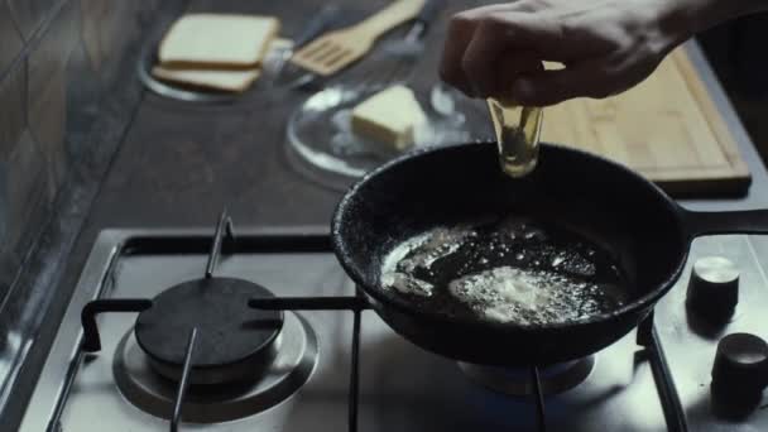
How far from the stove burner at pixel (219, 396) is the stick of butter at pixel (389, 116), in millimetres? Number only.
330
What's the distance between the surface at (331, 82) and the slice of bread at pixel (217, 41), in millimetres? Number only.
119
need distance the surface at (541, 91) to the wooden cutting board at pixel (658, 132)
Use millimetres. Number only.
285
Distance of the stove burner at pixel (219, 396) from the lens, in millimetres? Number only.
936
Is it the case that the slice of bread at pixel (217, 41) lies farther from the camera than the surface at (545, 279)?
Yep
